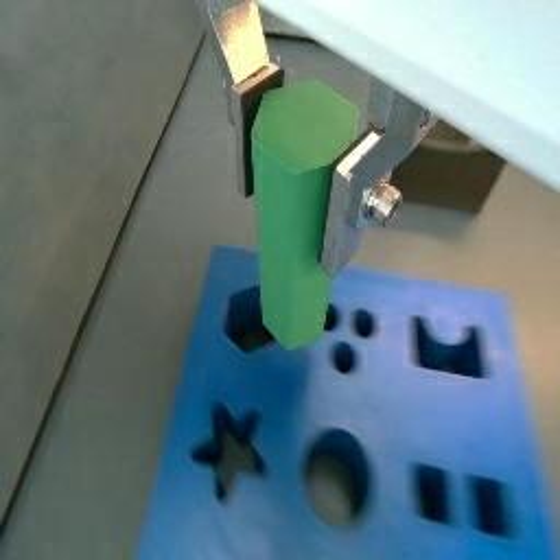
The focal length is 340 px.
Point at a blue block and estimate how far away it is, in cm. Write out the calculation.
Position in the image: (412, 388)
Opposite edges: (176, 403), (526, 403)
Span in pixels = 526 − 176 = 350 px
Real span ≈ 23.4 cm
Distance = focal length × real span ÷ span in pixels = 340 × 23.4 ÷ 350 = 22.7 cm
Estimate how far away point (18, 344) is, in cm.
25.2
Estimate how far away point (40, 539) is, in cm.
23.4
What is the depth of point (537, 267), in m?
0.338
